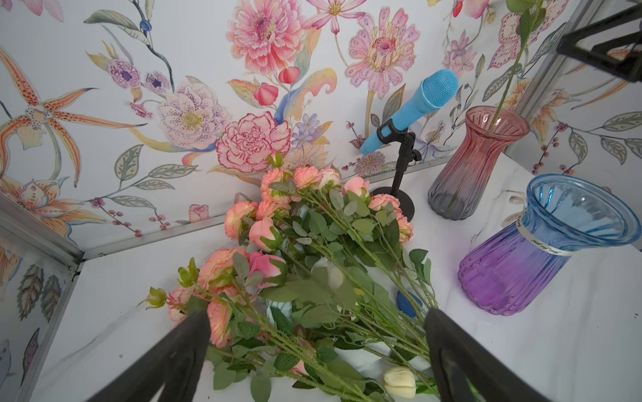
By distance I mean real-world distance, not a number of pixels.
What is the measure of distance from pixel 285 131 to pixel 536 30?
23.68 inches

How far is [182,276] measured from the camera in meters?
0.332

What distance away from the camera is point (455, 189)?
0.475 m

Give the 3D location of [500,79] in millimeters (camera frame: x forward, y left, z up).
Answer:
(564, -459, 273)

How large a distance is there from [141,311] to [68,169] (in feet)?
0.876

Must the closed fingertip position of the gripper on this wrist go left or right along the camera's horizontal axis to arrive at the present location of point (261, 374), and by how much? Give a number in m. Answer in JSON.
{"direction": "left", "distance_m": 0.082}

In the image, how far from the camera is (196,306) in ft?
1.135

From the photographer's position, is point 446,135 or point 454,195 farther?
point 446,135

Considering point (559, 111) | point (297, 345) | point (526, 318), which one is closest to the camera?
point (297, 345)

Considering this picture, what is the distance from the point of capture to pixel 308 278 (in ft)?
1.167

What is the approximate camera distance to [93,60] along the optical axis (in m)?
0.313

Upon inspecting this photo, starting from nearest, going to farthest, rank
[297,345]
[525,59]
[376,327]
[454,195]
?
[297,345]
[376,327]
[454,195]
[525,59]

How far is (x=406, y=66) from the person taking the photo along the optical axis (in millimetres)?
460

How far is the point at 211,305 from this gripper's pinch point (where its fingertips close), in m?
0.278

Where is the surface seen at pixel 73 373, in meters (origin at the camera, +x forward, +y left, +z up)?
(0.348, 0.379, -0.257)

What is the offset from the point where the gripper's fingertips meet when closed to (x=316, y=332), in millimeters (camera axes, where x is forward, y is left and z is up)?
(244, 3, -142)

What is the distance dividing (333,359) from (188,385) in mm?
266

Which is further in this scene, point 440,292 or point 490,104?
point 490,104

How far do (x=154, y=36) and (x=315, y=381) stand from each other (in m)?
0.498

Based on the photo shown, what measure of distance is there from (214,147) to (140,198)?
19.4 cm

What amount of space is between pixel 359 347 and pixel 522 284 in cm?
25.1

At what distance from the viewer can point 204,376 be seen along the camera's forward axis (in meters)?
0.343

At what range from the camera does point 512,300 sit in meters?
0.345

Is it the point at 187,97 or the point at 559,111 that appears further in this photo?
the point at 559,111

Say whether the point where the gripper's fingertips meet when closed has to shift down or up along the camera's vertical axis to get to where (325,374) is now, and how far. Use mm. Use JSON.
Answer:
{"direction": "down", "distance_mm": 167}

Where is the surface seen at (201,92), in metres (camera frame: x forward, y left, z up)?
(0.380, 0.196, 0.163)

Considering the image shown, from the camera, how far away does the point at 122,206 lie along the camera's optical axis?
0.472 m
